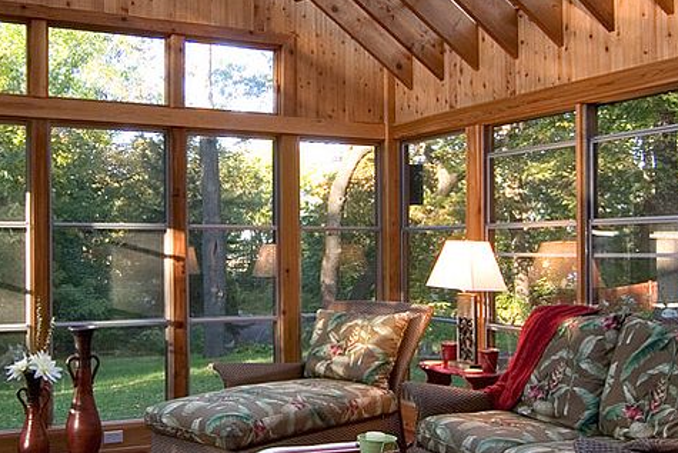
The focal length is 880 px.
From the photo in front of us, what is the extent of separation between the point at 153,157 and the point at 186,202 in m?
0.39

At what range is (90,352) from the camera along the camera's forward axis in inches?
213

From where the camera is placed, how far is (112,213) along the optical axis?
5858mm

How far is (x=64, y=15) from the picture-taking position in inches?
222

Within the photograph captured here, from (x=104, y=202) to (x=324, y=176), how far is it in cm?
175

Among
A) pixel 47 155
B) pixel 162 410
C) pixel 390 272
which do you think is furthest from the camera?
pixel 390 272

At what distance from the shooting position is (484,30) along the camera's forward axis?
587 cm

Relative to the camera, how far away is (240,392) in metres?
4.95

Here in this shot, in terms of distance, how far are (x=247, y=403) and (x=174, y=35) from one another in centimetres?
278

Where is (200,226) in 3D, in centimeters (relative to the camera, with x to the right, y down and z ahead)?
(-99, 0, 620)

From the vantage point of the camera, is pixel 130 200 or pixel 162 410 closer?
pixel 162 410

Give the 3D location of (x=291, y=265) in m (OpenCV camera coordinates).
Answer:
(-0.36, 0.29, 6.54)

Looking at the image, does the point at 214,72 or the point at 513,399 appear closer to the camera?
the point at 513,399

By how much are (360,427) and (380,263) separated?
6.99ft

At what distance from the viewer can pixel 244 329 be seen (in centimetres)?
640

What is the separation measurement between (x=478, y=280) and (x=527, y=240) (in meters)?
0.76

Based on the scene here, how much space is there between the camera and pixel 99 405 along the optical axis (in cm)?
579

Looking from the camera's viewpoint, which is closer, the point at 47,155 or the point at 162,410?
the point at 162,410

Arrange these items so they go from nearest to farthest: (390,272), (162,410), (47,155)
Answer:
(162,410) < (47,155) < (390,272)

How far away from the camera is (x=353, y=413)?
195 inches

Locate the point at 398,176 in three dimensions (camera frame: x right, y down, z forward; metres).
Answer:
(0.45, -0.39, 6.93)

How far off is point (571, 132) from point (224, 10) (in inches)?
99.9

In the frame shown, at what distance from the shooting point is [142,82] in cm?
597
